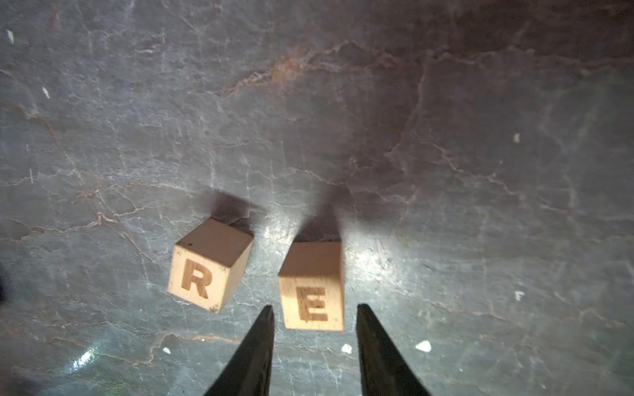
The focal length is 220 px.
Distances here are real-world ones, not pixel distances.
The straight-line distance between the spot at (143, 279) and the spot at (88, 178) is 72 mm.
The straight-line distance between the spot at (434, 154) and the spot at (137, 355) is 261 mm.
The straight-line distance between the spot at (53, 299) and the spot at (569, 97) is 349 mm.
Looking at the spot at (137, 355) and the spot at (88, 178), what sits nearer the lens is the spot at (88, 178).
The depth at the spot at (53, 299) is 180 mm.
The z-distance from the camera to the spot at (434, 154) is 106 mm.
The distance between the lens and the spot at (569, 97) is 92 mm.
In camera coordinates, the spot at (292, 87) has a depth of 107 mm.
